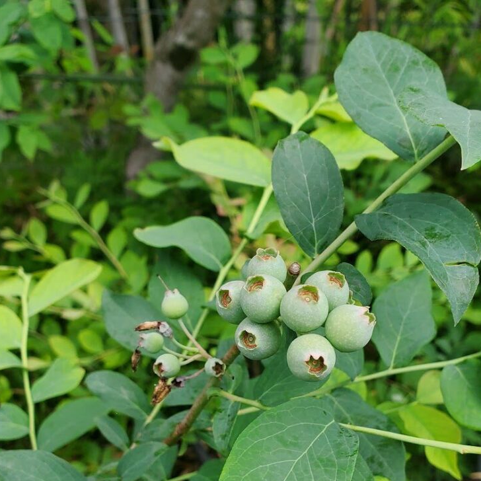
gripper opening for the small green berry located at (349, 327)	1.3 cm
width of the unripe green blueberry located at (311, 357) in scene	1.2 cm
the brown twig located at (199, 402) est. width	0.4 cm
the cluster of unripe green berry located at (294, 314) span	4.0 cm
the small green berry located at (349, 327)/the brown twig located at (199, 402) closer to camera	the small green berry
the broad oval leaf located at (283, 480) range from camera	19.4 cm
